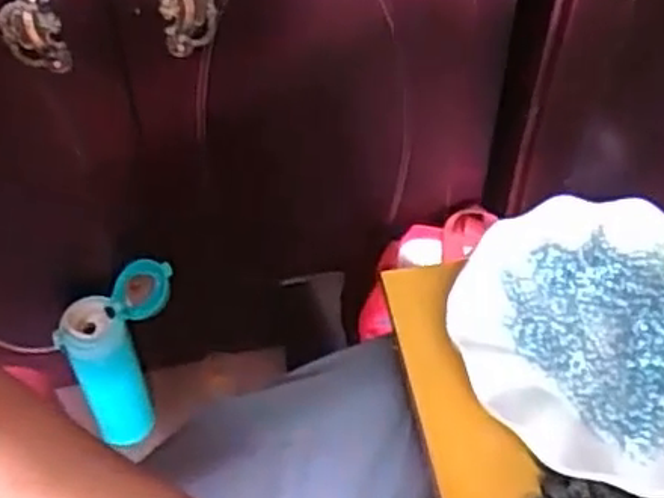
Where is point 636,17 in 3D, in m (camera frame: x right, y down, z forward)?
(0.259, -0.197, 0.713)

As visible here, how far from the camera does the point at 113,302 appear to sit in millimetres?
863

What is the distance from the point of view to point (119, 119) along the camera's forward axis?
69.4 centimetres

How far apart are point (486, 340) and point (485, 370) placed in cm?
2.0

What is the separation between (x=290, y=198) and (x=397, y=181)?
0.121 m

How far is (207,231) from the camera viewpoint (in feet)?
3.219

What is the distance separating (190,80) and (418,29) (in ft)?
0.740

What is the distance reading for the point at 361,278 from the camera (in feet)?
3.361

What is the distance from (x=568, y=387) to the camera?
475 millimetres

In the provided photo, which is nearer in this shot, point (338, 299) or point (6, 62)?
point (6, 62)

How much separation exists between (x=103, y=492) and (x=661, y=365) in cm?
29.9

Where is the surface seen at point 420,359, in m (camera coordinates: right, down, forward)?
(0.051, 0.063, 0.497)

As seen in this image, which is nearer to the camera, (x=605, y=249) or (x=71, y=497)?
(x=71, y=497)

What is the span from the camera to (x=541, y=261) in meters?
0.516

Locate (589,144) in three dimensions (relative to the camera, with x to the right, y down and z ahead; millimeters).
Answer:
(254, -104, 835)

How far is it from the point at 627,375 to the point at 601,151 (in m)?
0.418

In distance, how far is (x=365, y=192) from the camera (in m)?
0.958

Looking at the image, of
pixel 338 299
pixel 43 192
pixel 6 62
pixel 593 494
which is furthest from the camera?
pixel 338 299

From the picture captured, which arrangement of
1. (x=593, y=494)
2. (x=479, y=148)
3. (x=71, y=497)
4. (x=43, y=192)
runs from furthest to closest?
(x=479, y=148), (x=43, y=192), (x=593, y=494), (x=71, y=497)

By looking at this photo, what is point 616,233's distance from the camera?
529 millimetres

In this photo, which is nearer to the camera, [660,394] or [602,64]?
[660,394]

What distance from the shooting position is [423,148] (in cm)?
91.8

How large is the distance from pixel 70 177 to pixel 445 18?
0.359 meters
